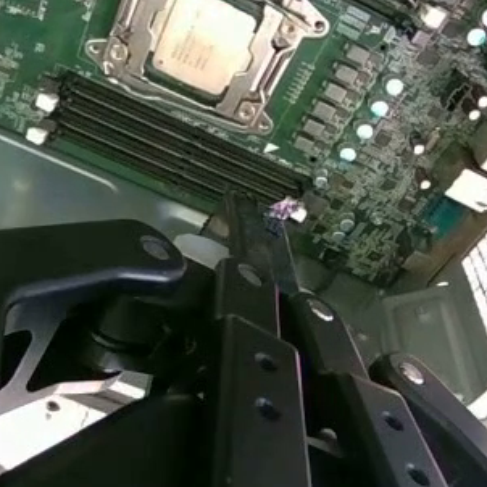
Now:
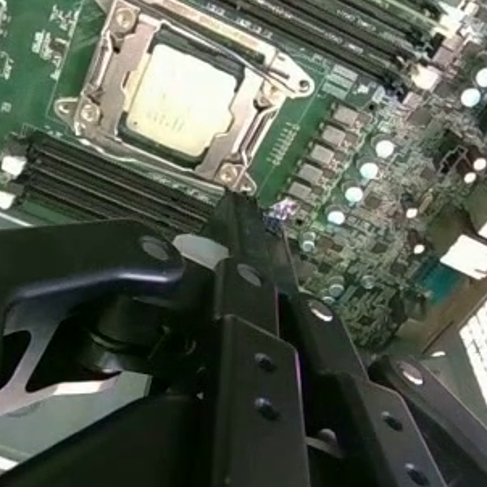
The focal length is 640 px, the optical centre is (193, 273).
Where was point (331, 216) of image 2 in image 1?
[343, 153]
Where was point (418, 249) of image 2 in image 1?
[424, 185]
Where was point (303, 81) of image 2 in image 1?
[319, 22]
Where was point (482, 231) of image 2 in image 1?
[485, 165]
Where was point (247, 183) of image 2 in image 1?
[264, 121]
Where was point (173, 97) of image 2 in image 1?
[196, 37]
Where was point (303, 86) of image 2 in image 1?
[319, 26]
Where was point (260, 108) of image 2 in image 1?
[278, 48]
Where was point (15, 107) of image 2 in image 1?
[48, 47]
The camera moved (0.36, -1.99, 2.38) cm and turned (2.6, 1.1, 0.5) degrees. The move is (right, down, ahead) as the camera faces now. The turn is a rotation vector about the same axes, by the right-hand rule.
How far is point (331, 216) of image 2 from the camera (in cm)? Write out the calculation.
Match in image 1: (343, 153)
Lens distortion: small
With the camera's turn undone = (343, 153) rotated by (-2.6, -1.1, -0.5) degrees = (328, 182)
Shift in y = 182 − 216 = -34 px
Pixels from centre = 182 − 273 = -91 px
Depth = (focal length × move down − pixels from centre × move ahead) / shift = (640 × (-1.99) − (-91) × 2.38) / (-34) = (-1273.6 − (-216.58)) / (-34) = -1057.02 / (-34) = 31.1 cm
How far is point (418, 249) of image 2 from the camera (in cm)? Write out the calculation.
Match in image 1: (424, 185)
Lens distortion: small
With the camera's turn undone = (424, 185) rotated by (-2.6, -1.1, -0.5) degrees = (408, 213)
Shift in y = 213 − 249 = -36 px
Pixels from centre = 213 − 273 = -60 px
Depth = (focal length × move down − pixels from centre × move ahead) / shift = (640 × (-1.99) − (-60) × 2.38) / (-36) = (-1273.6 − (-142.8)) / (-36) = -1130.8 / (-36) = 31.4 cm
